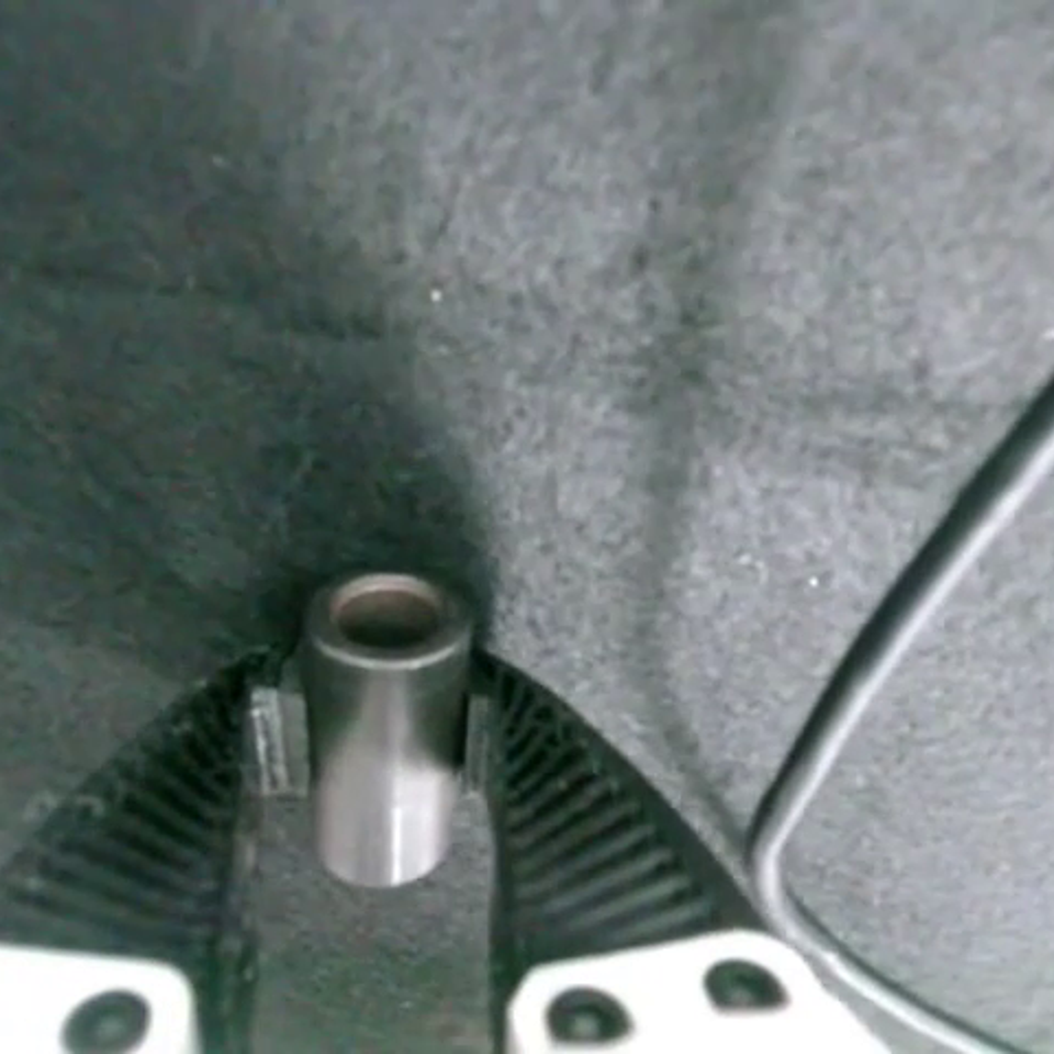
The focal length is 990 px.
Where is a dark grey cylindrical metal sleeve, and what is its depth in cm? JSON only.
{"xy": [365, 615], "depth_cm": 12.7}
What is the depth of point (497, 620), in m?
0.148
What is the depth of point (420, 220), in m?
0.116
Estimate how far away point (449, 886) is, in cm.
17.5
